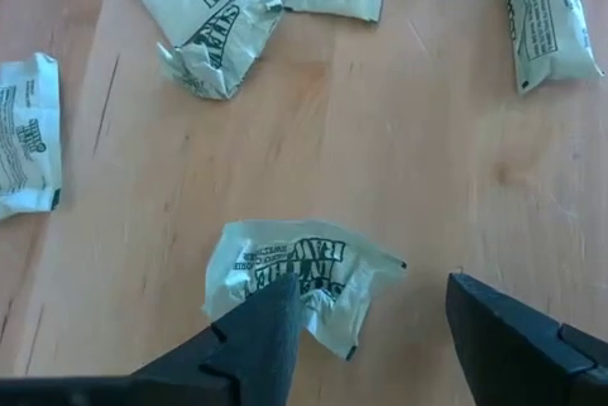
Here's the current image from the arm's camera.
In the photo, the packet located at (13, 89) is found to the left of the gripper.
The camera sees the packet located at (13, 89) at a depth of one hundred forty-three millimetres.
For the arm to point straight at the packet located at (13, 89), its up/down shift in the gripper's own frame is fifty millimetres up.
